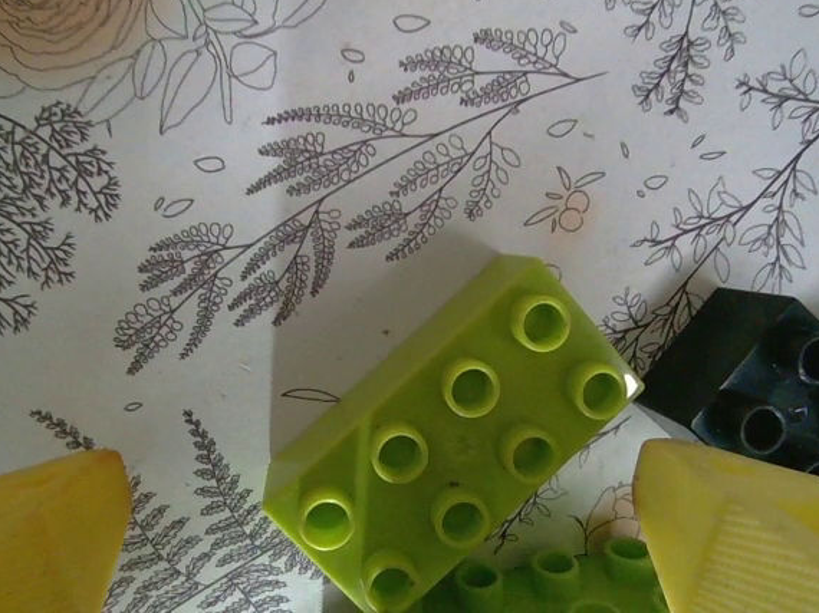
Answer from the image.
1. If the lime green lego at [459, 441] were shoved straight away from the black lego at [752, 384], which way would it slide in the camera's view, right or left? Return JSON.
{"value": "left"}
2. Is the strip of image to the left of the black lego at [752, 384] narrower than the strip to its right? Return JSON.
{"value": "no"}
